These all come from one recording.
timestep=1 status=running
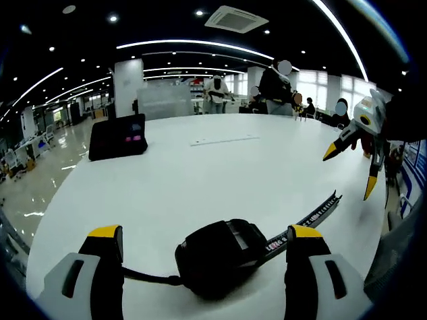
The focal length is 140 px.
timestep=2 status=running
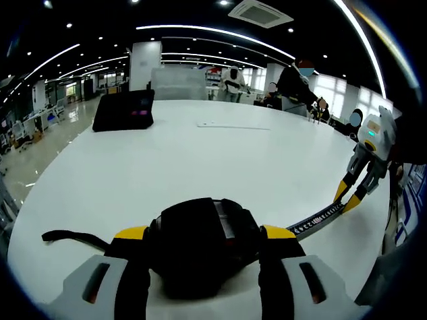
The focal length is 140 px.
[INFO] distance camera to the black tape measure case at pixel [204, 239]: 7.1 cm
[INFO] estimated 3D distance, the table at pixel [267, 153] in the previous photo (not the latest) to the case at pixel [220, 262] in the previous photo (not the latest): 42.3 cm
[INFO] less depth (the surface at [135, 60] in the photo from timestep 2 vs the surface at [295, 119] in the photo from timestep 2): the surface at [295, 119] in the photo from timestep 2
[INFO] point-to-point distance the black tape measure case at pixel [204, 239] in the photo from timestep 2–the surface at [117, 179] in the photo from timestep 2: 21.2 cm
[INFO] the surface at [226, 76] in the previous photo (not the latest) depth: 549.0 cm
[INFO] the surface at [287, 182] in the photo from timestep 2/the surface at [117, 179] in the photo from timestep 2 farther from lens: the surface at [287, 182] in the photo from timestep 2
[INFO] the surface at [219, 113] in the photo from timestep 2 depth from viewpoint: 68.9 cm
